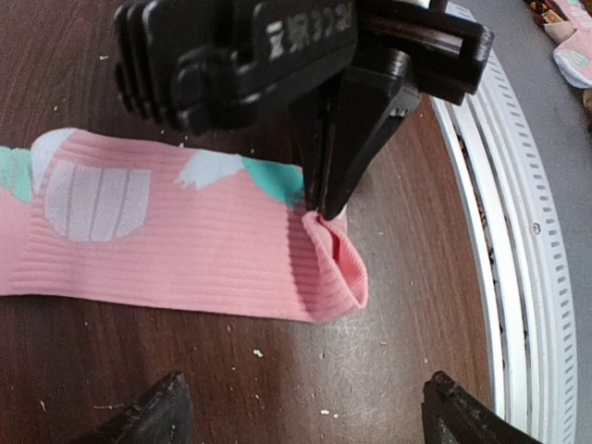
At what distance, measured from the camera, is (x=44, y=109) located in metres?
0.15

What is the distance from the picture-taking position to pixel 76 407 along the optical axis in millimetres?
118

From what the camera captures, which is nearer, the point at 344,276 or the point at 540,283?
the point at 344,276

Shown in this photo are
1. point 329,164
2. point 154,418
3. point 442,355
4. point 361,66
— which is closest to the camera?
point 154,418

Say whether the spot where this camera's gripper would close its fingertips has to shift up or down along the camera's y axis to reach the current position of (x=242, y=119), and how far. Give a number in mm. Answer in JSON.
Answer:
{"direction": "up", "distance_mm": 70}

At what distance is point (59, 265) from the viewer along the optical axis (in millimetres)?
129

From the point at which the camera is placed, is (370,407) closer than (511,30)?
Yes

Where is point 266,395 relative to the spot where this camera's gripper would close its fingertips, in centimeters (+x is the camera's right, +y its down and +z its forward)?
(-2.1, 3.3, 5.4)

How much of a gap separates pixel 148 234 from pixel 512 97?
1.150 ft

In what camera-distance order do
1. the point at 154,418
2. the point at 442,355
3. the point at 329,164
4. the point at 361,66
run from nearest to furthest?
the point at 154,418 < the point at 361,66 < the point at 329,164 < the point at 442,355

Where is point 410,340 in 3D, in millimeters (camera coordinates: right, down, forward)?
(64, 66, 173)

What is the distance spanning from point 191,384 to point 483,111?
1.002 ft

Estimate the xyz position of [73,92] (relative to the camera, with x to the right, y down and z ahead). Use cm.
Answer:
(-15.4, -9.2, 15.5)

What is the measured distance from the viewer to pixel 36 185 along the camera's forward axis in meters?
0.13

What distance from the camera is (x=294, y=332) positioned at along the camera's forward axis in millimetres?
158

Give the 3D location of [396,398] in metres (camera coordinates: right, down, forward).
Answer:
(0.055, 0.100, 0.163)

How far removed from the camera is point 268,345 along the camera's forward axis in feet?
0.50

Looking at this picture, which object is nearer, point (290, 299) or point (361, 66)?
point (361, 66)

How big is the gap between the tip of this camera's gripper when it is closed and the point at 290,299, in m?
0.07

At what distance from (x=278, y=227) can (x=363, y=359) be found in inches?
3.47

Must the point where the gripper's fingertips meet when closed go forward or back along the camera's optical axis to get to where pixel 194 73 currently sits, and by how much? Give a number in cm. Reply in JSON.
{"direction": "back", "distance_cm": 5.3}

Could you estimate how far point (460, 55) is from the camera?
0.08 m

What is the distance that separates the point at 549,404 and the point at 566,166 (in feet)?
0.83

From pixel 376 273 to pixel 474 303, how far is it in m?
0.08

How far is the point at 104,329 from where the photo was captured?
0.13 m

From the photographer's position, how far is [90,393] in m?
0.12
